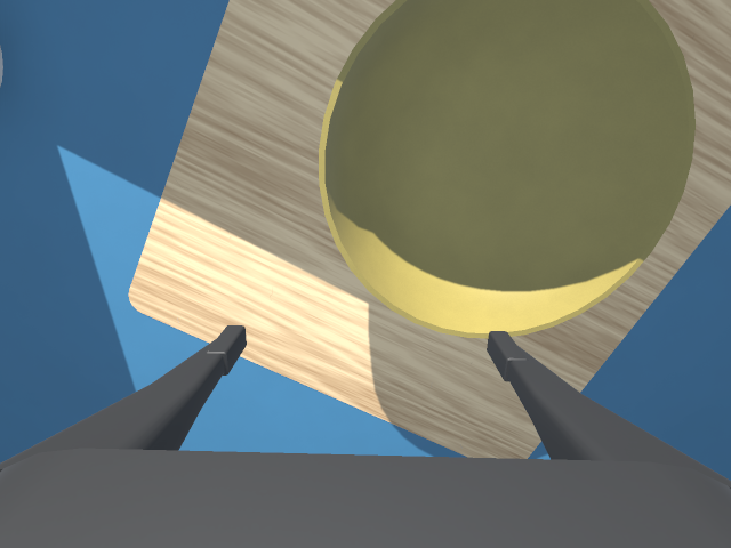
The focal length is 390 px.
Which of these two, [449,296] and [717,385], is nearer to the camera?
[449,296]

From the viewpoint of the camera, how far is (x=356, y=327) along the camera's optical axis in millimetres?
280

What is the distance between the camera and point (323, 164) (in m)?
0.183

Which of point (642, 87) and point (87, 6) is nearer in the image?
point (642, 87)

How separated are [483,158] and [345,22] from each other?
11.3cm

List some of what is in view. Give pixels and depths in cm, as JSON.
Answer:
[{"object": "bowl", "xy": [505, 156], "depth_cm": 23.9}]

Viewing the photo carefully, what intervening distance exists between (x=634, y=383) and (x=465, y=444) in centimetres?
13.5

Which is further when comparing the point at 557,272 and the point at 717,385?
the point at 717,385

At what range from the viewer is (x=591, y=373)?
289mm

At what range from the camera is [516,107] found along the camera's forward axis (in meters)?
0.229

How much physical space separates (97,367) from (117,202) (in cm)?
13.0

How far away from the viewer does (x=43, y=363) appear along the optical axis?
0.292 m

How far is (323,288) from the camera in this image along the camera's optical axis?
271 mm

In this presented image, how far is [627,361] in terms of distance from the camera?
286mm

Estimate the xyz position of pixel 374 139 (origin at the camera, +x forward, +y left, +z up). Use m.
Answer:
(0.222, -0.005, 0.077)

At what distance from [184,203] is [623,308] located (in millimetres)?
310

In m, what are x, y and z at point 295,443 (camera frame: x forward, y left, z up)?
(0.312, 0.057, -0.137)

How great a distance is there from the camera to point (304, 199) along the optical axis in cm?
25.2
